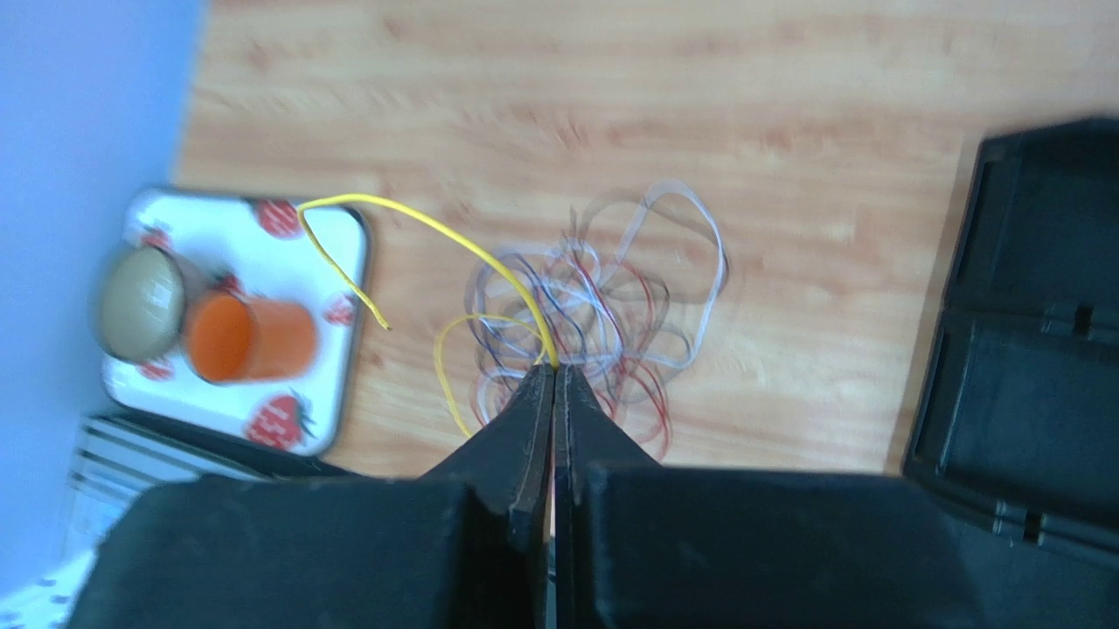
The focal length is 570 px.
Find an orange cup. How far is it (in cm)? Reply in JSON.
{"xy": [258, 352], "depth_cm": 51.5}
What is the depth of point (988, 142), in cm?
37.9
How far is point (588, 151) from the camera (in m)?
0.511
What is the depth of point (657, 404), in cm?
47.2
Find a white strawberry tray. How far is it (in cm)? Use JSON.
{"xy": [234, 234], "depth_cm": 64.3}
